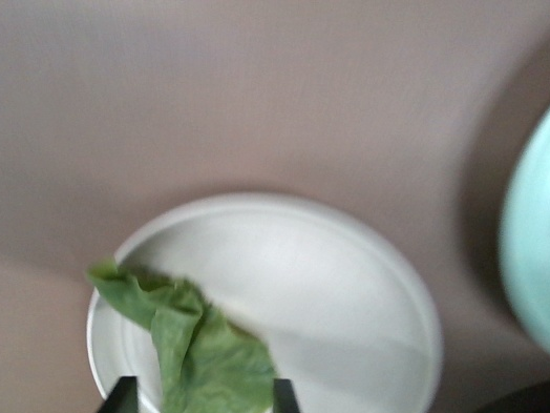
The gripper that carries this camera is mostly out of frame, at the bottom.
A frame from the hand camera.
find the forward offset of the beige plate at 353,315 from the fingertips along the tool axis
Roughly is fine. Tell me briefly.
The beige plate at 353,315: 0.06 metres.
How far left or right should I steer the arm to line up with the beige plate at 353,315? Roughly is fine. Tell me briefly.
Probably 0.08 metres to the right.
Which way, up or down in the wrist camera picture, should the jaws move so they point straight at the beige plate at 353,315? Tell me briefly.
Up from the camera's view.
